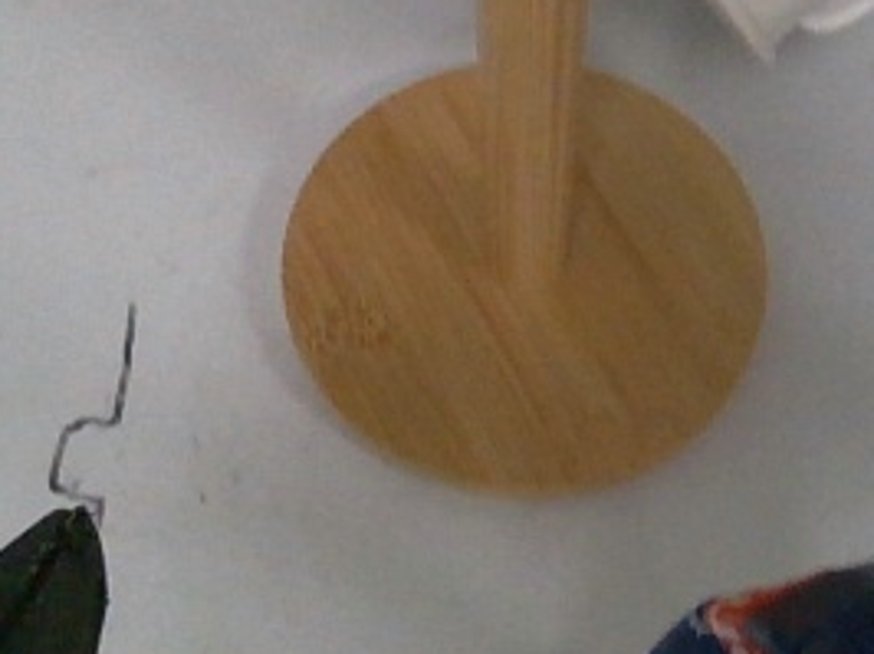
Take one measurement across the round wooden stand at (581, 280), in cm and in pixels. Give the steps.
Real size ≈ 12.5 cm
Endpoints: (284, 280), (763, 280)
Size in the image = 763 − 284 = 479 px
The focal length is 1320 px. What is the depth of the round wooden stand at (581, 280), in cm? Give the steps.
Depth = focal length × real size / size in the image = 1320 × 12.5 / 479 = 34.4 cm
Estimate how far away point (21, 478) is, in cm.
33.1
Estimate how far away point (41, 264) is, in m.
0.36
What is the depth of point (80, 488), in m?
0.33
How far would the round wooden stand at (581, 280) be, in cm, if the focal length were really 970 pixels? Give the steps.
Depth = focal length × real size / size in the image = 970 × 12.5 / 479 = 25.3 cm
